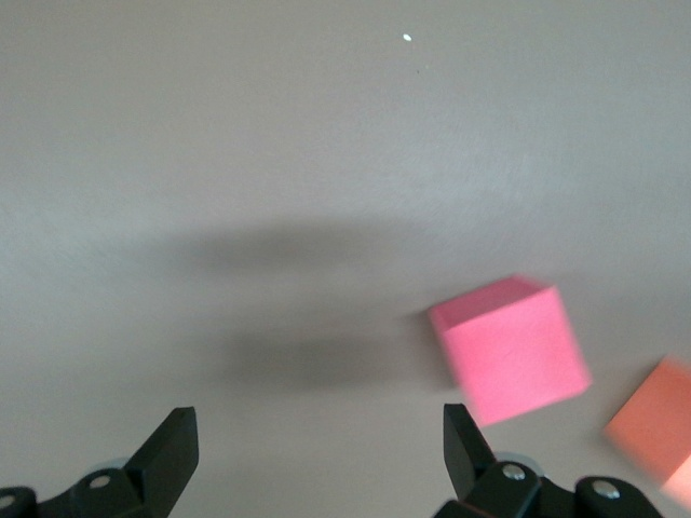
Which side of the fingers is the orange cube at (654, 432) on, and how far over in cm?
Right 19.5cm
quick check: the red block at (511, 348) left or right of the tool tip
Right
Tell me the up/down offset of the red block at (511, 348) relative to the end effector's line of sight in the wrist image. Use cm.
Up 0.6cm
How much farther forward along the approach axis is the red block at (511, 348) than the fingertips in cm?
5.9cm
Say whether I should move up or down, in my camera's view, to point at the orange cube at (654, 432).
Down
